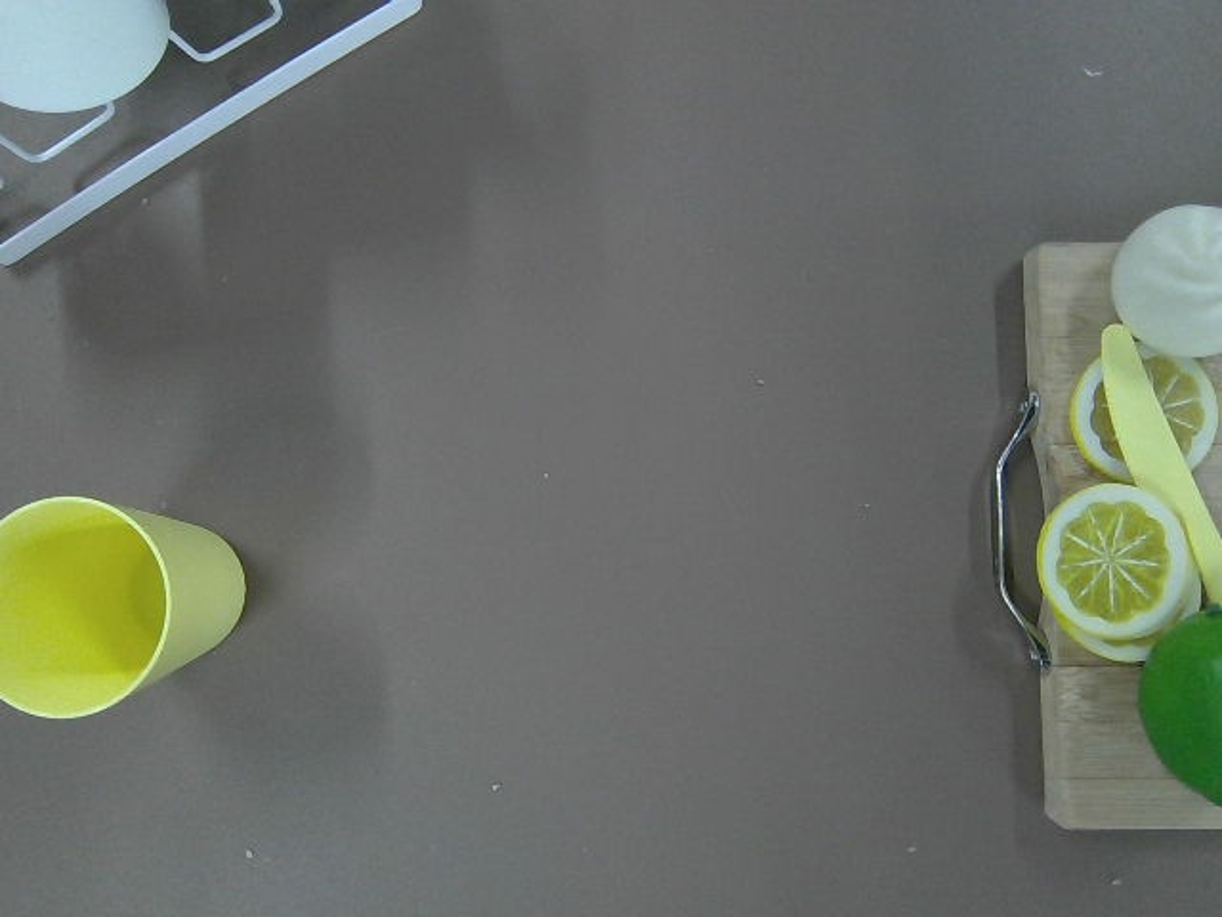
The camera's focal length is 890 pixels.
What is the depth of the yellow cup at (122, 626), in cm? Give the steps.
Actual span ≈ 7.6 cm
Endpoints: (122, 509), (122, 698)
Apparent span = 698 − 509 = 189 px
Distance from the camera = focal length × actual span ÷ apparent span = 890 × 7.6 ÷ 189 = 35.8 cm
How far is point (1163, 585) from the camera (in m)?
0.335
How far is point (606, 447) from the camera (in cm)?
37.9
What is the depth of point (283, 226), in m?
0.393
